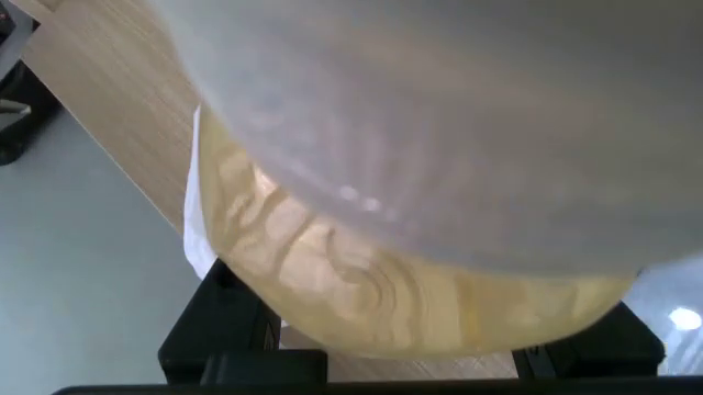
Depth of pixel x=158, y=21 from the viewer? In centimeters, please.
It's roughly 37.4 cm from the lens.

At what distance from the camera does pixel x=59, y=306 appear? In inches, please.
That's 43.7 in.

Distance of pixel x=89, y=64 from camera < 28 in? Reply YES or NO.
YES

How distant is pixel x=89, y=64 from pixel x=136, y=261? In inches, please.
Around 36.1 in, point to point.

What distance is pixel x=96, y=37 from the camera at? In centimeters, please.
Around 38.7 cm.

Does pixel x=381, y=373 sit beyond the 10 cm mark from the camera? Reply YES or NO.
YES

